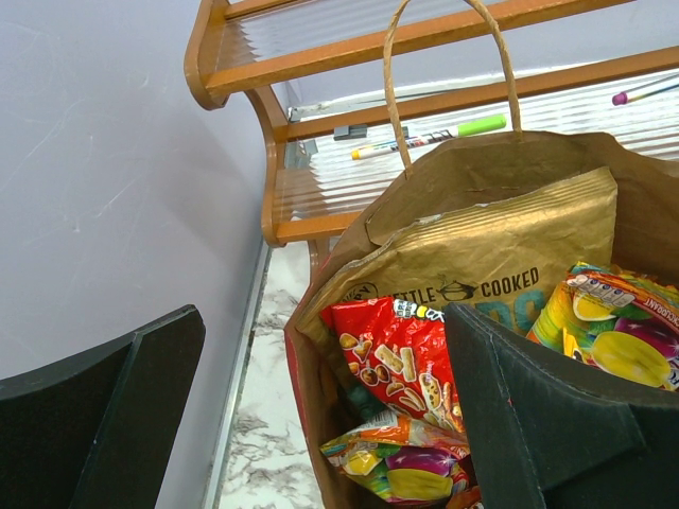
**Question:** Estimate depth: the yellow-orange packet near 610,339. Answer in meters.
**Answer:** Approx. 0.263 meters.

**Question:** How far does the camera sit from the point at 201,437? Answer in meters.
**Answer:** Approx. 0.462 meters.

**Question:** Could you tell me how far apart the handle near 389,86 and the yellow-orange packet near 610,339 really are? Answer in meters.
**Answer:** Approx. 0.209 meters.

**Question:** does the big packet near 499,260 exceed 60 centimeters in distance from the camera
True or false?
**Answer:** False.

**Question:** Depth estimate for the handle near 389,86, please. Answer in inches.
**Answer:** Approx. 9.0 inches.

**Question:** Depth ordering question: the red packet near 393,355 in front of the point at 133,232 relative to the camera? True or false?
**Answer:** True.

